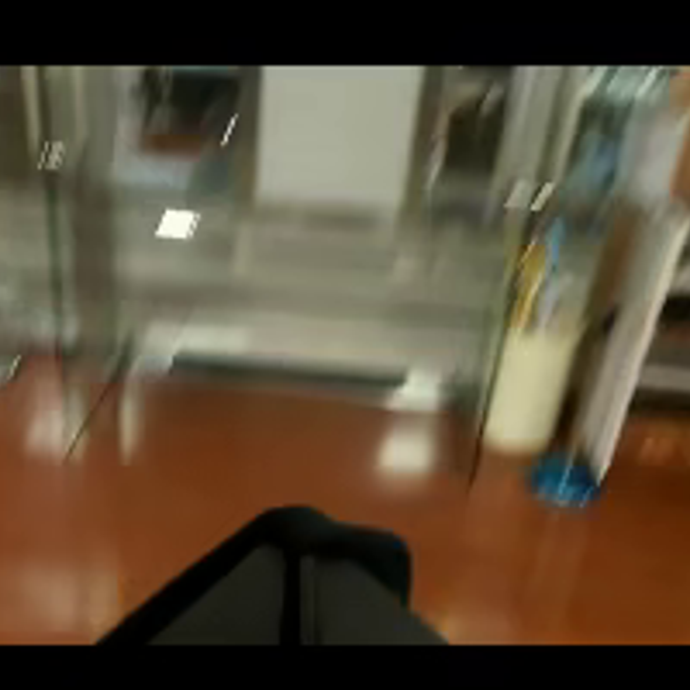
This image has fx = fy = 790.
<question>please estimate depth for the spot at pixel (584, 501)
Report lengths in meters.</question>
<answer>1.178 meters</answer>
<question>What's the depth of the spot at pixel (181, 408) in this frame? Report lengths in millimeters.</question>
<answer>1295 millimeters</answer>
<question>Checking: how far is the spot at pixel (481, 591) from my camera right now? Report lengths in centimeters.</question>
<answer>99.0 centimeters</answer>
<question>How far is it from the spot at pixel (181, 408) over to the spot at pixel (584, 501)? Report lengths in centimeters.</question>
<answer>64.7 centimeters</answer>
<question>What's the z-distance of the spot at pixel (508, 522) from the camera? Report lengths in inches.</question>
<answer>44.0 inches</answer>
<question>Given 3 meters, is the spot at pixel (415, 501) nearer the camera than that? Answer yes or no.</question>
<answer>yes</answer>
